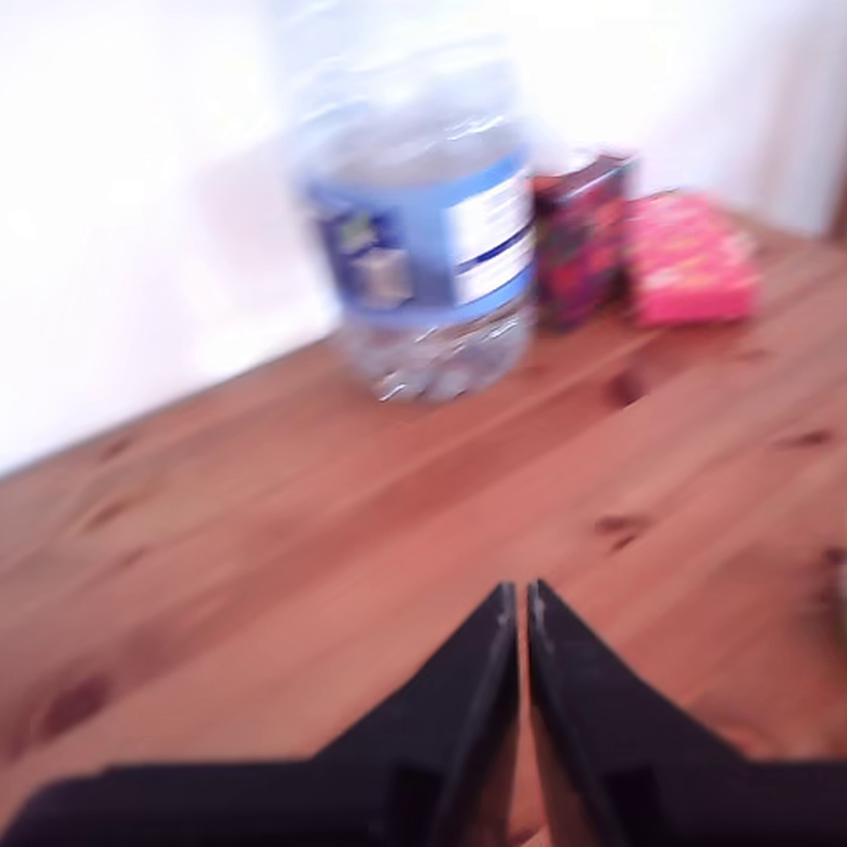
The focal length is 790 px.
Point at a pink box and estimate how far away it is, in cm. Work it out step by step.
Location: (696, 274)
Edge pixels: (628, 261), (748, 253)
Apparent size = sqrt((748 - 628)**2 + (261 - 253)**2) = 120 px
Physical size ~ 9.9 cm
Distance = focal length * physical size / apparent size = 790 * 9.9 / 120 = 65.2 cm
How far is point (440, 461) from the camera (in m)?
0.55
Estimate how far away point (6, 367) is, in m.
0.53
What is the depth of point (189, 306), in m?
0.58
